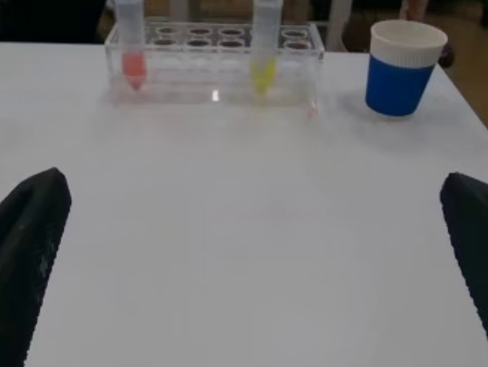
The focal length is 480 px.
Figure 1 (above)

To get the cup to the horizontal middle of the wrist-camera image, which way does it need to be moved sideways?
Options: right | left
left
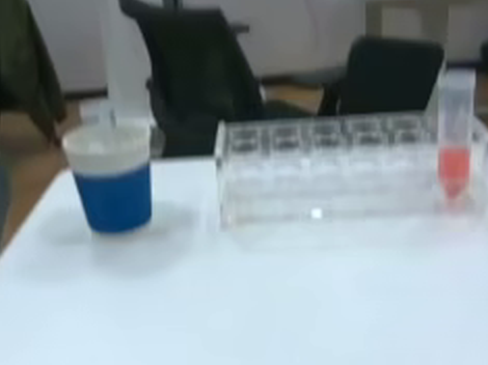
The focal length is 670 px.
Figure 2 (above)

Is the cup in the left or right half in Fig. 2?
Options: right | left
left
